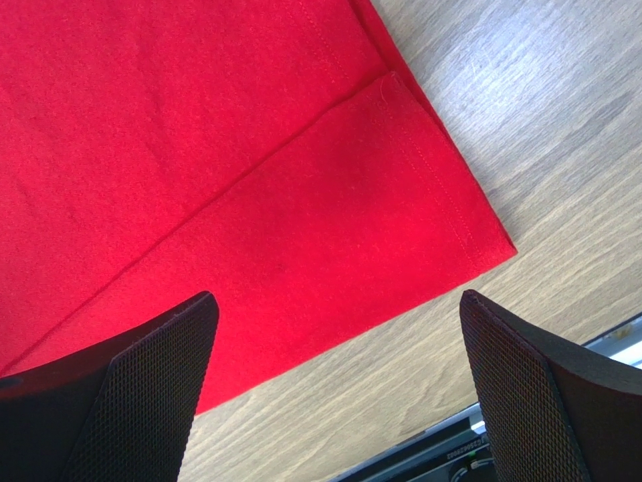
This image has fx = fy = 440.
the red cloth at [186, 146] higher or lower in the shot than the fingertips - higher
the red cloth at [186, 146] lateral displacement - 7.7 centimetres to the left
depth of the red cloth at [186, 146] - 21.5 centimetres
